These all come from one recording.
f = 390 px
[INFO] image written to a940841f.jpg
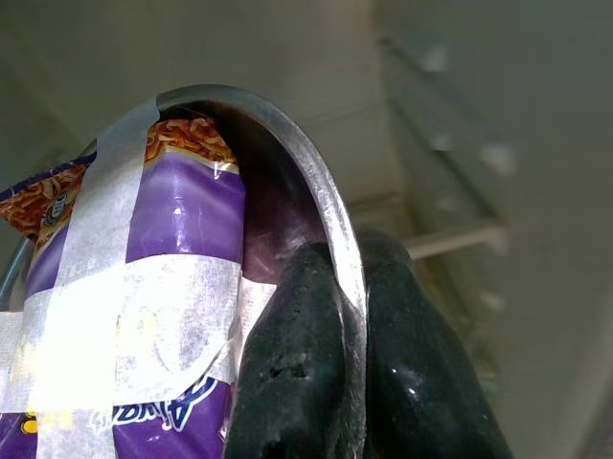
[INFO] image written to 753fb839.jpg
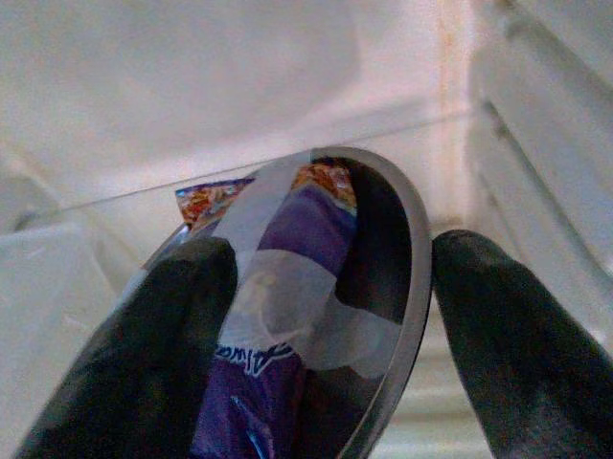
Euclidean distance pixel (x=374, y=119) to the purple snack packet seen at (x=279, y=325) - 23.2 centimeters.
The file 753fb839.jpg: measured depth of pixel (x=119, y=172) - 36.7 centimeters.
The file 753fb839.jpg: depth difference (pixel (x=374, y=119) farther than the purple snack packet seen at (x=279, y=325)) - 19.3 centimeters.
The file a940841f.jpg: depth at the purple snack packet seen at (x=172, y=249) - 10.5 centimeters.
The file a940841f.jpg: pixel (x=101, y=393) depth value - 9.7 centimeters.
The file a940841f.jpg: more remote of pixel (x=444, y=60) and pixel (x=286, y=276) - Pixel (x=444, y=60).
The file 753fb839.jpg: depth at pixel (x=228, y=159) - 34.5 centimeters.
